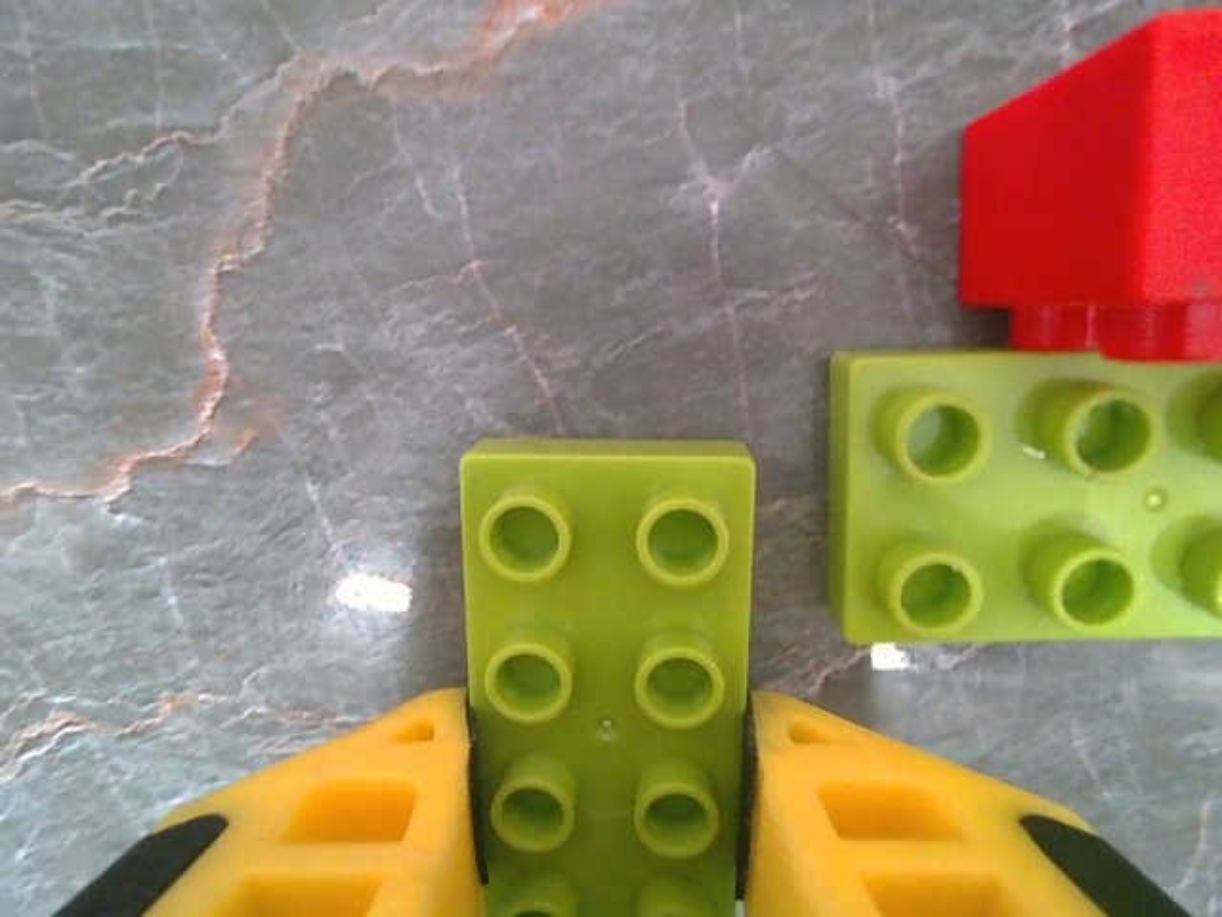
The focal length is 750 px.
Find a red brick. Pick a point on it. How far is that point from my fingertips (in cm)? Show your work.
Where the fingertips would meet: at (621, 733), depth ≈ 9.3 cm
Red brick: at (1098, 191), depth ≈ 5.6 cm
Forward = object depth - fingertip depth = 5.6 - 9.3 = -3.7 cm
Right of the fingertips ≈ 3.6 cm
Down from the fingertips ≈ -5.5 cm
Distance = √(forward² + right² + down²) = √((-3.7)² + 3.6² + (-5.5)²) = 7.5 cm
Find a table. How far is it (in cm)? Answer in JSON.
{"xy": [231, 287], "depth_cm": 8.7}
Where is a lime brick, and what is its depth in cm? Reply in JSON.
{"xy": [608, 554], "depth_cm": 8.0}
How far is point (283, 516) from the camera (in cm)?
9.2
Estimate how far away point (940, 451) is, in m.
0.076
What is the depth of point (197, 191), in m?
0.085
